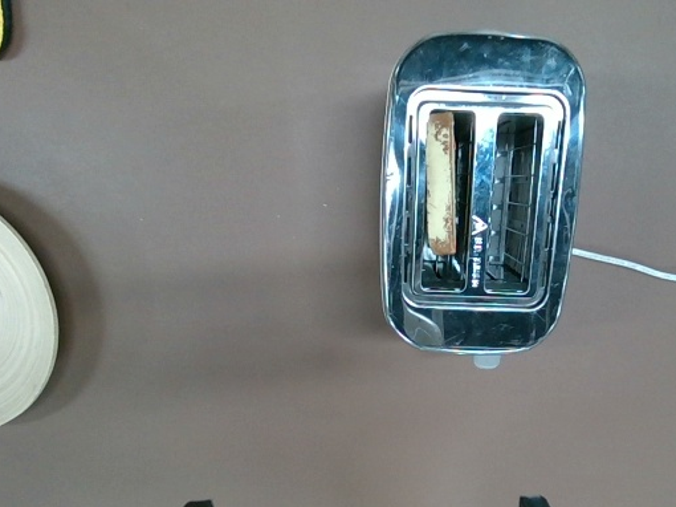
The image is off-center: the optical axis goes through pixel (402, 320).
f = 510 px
Find the toaster in the camera frame (x right, y down, z forward) and report its coordinates in cm.
Answer: (6.3, -16.0, 38.3)
